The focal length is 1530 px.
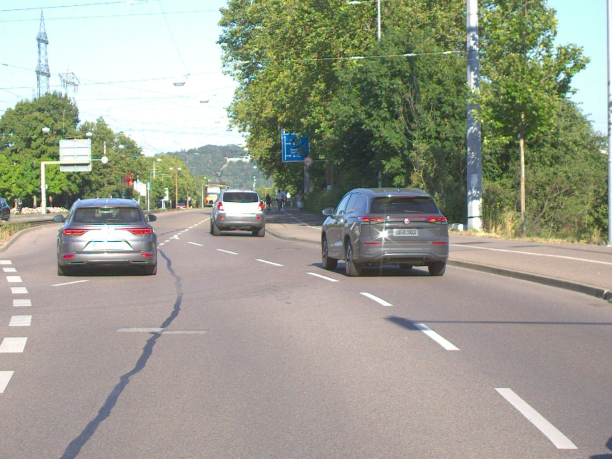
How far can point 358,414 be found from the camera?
10.7 m

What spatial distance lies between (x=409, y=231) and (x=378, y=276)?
1425mm

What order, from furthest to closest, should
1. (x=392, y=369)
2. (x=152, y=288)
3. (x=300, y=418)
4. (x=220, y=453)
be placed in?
(x=152, y=288), (x=392, y=369), (x=300, y=418), (x=220, y=453)

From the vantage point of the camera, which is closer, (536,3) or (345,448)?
(345,448)

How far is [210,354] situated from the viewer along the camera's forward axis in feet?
48.4

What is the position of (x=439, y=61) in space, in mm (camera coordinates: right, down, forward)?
(5190, -6466, 59167)

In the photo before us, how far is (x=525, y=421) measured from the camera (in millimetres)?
10458

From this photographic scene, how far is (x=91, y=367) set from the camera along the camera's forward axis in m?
13.8

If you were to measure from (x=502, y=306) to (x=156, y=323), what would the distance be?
16.2 ft

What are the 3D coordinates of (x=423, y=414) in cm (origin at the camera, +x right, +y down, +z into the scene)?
(83, 129, 1077)

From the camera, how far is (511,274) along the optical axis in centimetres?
2884

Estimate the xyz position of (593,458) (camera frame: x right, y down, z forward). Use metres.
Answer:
(1.69, 1.33, 8.99)

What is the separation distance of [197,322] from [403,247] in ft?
30.6

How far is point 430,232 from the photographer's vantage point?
89.3ft

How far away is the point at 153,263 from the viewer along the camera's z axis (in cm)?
2728

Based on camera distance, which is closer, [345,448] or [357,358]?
[345,448]

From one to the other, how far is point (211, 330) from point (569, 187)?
38093 mm

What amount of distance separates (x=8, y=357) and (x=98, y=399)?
10.0 ft

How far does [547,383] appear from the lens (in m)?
12.6

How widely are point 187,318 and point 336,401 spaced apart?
24.6 ft

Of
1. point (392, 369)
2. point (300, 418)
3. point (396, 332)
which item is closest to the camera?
point (300, 418)

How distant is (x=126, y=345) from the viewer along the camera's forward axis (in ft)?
51.2

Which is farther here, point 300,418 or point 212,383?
point 212,383
